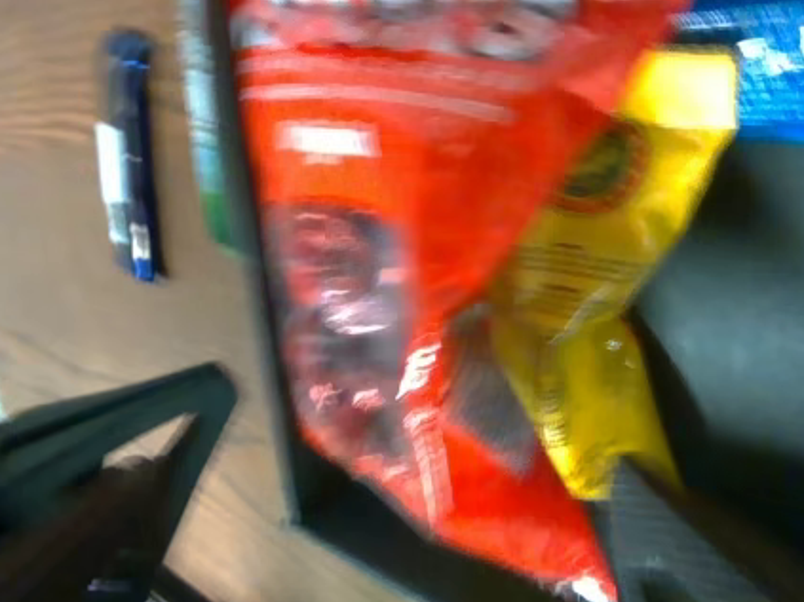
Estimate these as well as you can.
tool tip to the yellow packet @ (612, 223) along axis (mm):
67
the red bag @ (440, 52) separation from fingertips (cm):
8.6
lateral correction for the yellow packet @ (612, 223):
right
